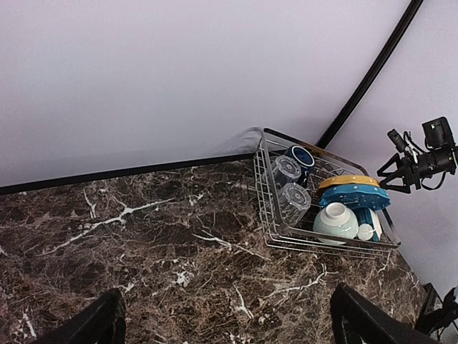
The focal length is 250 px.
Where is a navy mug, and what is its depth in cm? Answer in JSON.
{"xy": [296, 152], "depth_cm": 60.0}
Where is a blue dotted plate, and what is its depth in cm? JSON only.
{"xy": [356, 196], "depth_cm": 50.4}
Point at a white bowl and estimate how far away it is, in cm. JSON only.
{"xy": [336, 221], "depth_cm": 48.8}
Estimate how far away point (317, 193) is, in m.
0.60
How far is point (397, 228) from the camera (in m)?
0.74
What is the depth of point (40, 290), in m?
0.27
